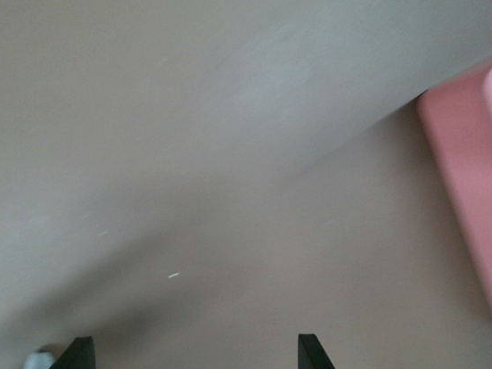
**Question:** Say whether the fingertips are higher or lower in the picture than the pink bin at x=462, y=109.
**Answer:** lower

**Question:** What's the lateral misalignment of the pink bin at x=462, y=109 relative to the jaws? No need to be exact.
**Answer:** right: 21 cm

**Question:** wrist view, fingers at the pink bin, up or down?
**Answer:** up

